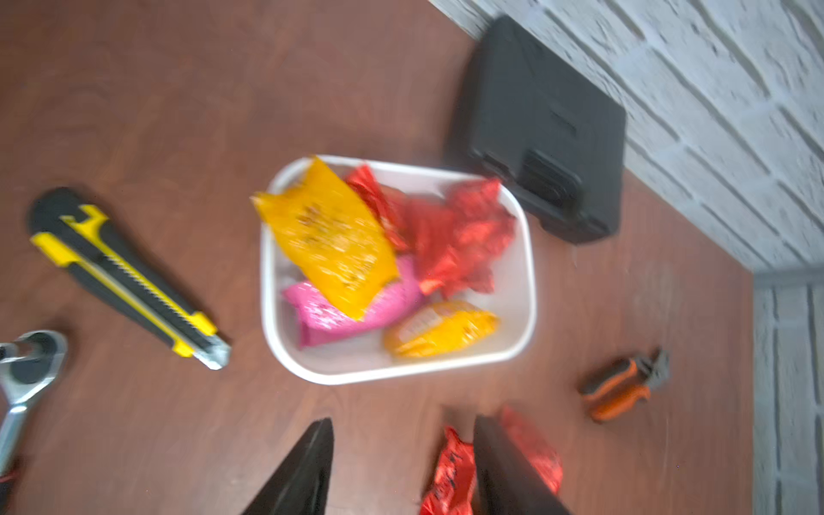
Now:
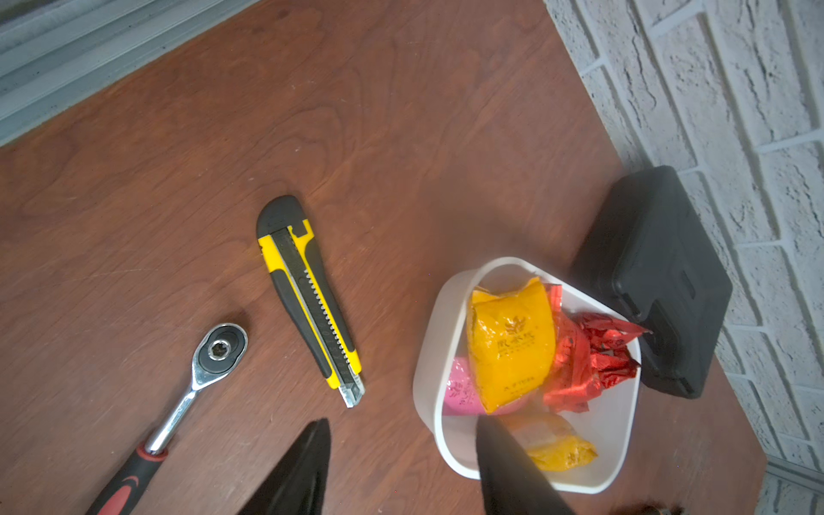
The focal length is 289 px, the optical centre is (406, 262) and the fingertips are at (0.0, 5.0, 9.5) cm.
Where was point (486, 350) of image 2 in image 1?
[297, 253]
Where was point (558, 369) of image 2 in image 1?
[424, 252]
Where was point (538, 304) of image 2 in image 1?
[328, 185]
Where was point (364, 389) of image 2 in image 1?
[230, 348]
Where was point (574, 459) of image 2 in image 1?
[471, 332]
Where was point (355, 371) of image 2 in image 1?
[209, 333]
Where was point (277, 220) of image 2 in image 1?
[49, 215]
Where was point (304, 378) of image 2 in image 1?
[158, 359]
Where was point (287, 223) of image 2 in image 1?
[60, 214]
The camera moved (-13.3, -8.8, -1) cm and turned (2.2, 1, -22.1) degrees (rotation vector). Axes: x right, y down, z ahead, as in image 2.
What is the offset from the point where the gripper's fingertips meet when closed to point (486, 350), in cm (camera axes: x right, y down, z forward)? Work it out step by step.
Match in image 1: (297, 253)
Lens distortion: small
Corrected for the turn = (297, 253) rotated by (-2.2, -1, 22.1) degrees = (301, 222)
Disparity in x = 301 - 486 = -185 px
Pixels from centre = 301 - 406 = -105 px
Depth = (focal length * move right - pixels from centre * move ahead) / disparity = (289 * (-13.3) - (-105) * (-1)) / (-185) = (-3843.7 - 105) / (-185) = -3948.7 / (-185) = 21.3 cm
Right of the camera ~ 5.9 cm
Down from the camera ~ 6.1 cm
Offset = (right, down, depth) - fingertips = (5.9, 6.1, 21.3) - (0.0, 5.0, 9.5) = (5.9, 1.1, 11.8) cm
Between the fingers? no
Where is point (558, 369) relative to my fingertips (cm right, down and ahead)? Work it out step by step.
Match in image 1: (424, 252)
Lens distortion: small
Corrected for the turn = (424, 252) rotated by (-2.2, -1, 22.1) degrees = (419, 269)
Disparity in x = 419 - 558 = -139 px
Pixels from centre = 419 - 406 = 13 px
Depth = (focal length * move right - pixels from centre * move ahead) / disparity = (289 * (-13.3) - 13 * (-1)) / (-139) = (-3843.7 - (-13)) / (-139) = -3830.7 / (-139) = 27.6 cm
Right of the camera ~ 14.6 cm
Down from the camera ~ 9.6 cm
Offset = (right, down, depth) - fingertips = (14.6, 9.6, 27.6) - (0.0, 5.0, 9.5) = (14.6, 4.6, 18.1) cm
Between the fingers? no
